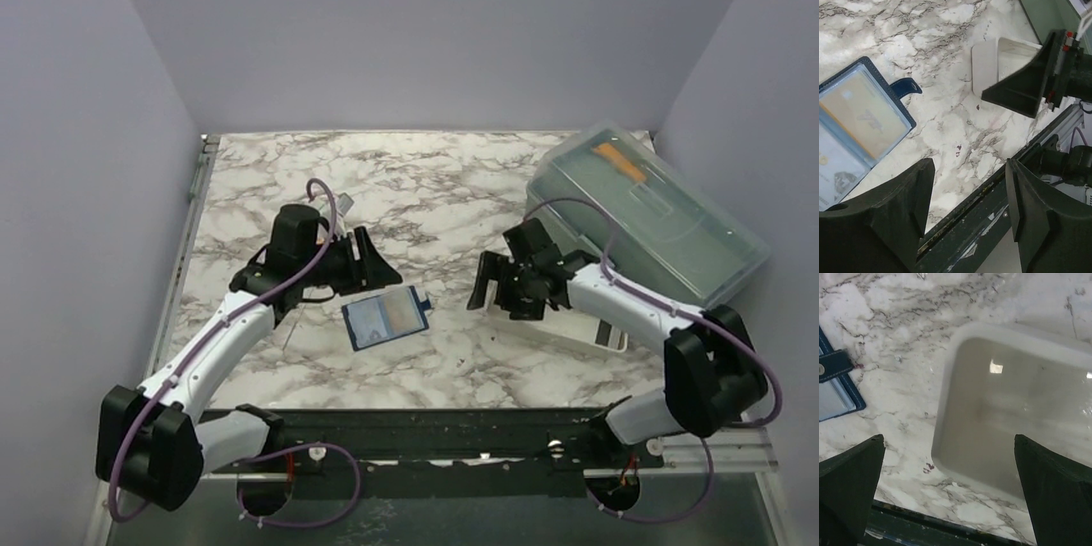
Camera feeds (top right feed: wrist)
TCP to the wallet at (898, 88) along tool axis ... 0.15 metres.
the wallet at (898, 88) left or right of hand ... Left.
